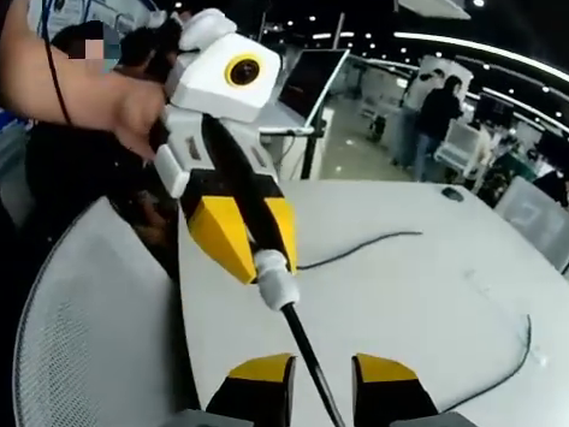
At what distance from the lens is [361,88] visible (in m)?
4.442

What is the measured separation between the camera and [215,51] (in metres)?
0.144

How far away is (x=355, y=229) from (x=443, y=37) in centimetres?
493.5

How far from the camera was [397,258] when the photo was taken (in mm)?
493

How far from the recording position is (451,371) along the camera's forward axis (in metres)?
0.269

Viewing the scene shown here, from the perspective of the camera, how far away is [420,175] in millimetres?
2990

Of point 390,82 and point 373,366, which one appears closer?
point 373,366

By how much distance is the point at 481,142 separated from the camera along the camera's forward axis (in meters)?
2.182

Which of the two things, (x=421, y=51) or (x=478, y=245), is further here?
(x=421, y=51)

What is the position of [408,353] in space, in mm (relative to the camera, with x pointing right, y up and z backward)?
(178, -204, -301)

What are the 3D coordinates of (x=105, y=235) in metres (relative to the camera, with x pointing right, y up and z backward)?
(-0.231, -0.022, -0.267)

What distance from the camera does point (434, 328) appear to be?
1.115ft

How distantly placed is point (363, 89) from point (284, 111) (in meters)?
4.447

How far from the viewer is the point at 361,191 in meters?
0.733

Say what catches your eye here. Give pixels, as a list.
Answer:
- cable (310,357)

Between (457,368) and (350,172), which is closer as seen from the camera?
(457,368)

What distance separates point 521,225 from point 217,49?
121.4 cm

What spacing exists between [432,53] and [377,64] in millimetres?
1140
